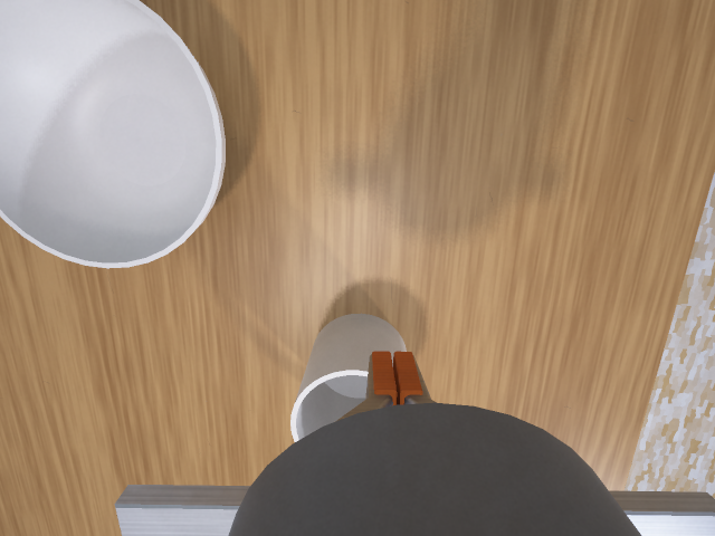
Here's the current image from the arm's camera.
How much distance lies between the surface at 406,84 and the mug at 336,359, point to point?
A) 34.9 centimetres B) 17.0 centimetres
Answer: B
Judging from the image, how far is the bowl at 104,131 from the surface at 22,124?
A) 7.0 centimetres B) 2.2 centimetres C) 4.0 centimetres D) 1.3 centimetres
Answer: C
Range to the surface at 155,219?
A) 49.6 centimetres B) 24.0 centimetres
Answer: B
